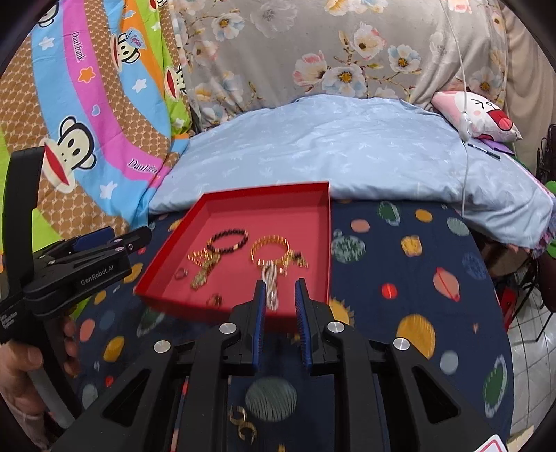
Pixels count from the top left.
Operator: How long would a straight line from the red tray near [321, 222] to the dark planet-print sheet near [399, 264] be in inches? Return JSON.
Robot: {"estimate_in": 5.5}
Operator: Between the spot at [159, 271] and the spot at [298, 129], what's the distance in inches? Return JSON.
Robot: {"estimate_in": 24.9}
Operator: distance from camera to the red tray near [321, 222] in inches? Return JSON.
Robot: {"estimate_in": 13.4}
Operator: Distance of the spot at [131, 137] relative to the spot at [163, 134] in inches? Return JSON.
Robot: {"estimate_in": 5.0}
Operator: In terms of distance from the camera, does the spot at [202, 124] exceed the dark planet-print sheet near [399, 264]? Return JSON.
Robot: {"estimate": true}
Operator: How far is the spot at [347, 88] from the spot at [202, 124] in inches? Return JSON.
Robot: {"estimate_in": 30.7}
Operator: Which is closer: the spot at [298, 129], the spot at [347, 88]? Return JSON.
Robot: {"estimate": "spot at [298, 129]"}
